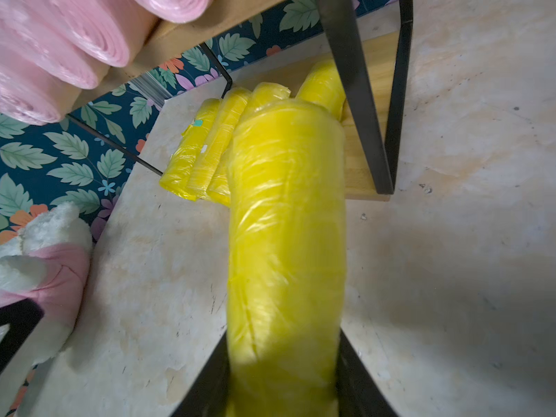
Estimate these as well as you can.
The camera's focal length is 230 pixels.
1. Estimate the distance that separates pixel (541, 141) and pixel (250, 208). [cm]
22.5
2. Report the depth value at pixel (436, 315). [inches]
6.3
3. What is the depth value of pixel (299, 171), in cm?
7.5
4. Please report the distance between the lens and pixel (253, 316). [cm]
6.8
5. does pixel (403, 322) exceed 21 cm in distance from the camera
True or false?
False
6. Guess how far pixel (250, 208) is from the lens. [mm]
77
